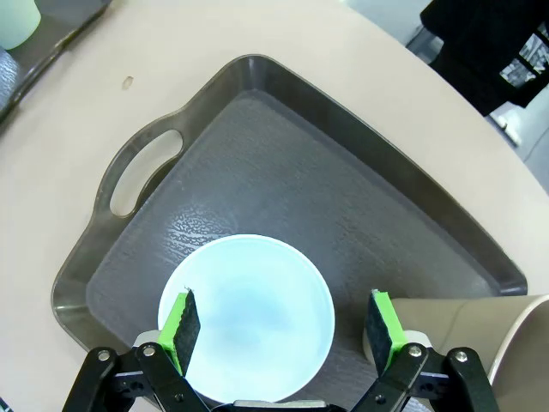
d(point (x=357, y=91), the gray tray at (x=283, y=154)) (millimetres): 107
deeper of point (x=357, y=91) and the tan cup at (x=484, y=343): point (x=357, y=91)
the gray tray at (x=283, y=154) z-depth (millimetres): 264
the blue bowl at (x=245, y=318) depth value (millimetres): 190
nearer of point (x=532, y=199) and point (x=108, y=265): point (x=108, y=265)
depth separation point (x=158, y=281) to point (x=461, y=253) (millimetres): 39
point (x=444, y=339) distance to camera (millimetres): 137
